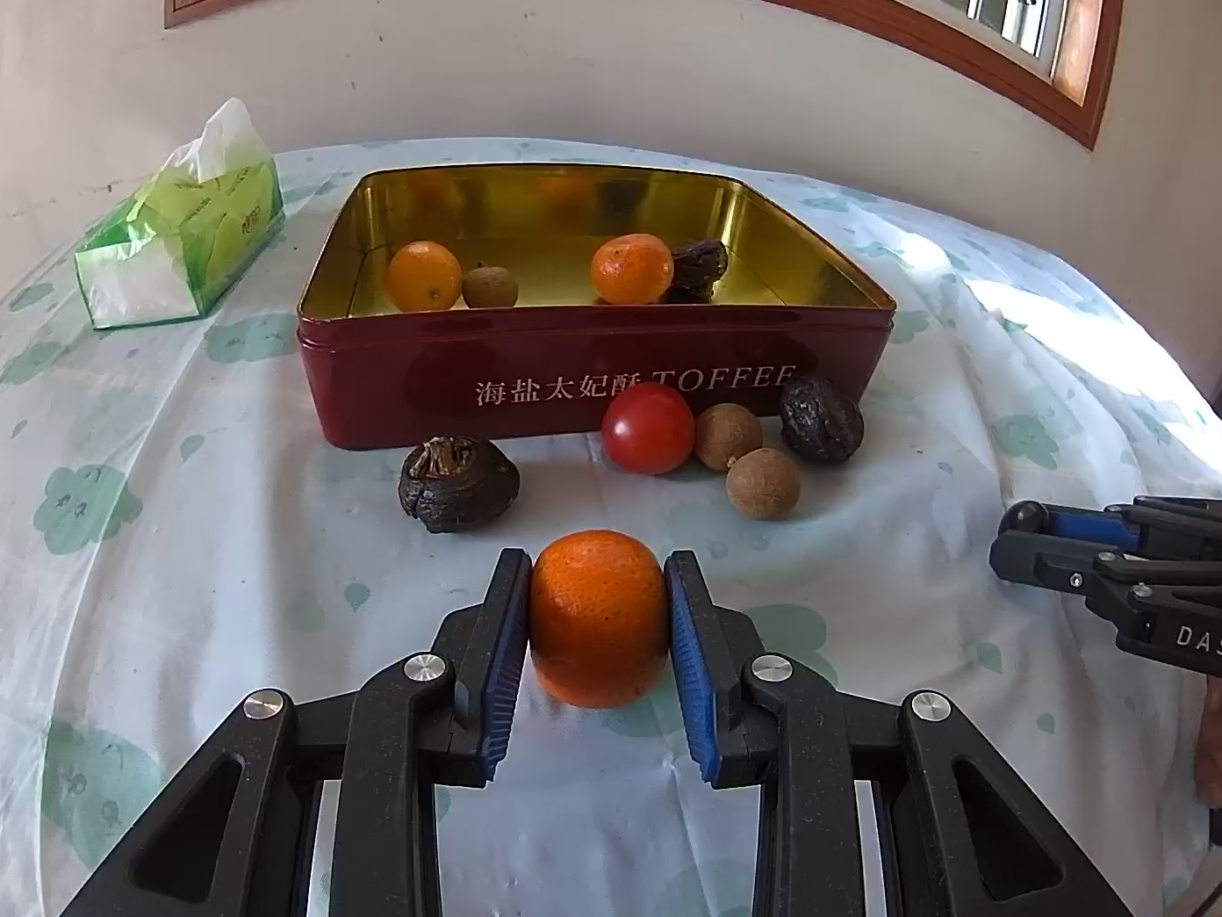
Operator: Horizontally speaking, is the large orange at pixel (424, 271) between the red tomato at pixel (648, 426) and the left edge of the image?
Robot: yes
Operator: Would sliding the large orange at pixel (424, 271) a little leftward in the image bring it nearer to the red tomato at pixel (648, 426)?
Robot: no
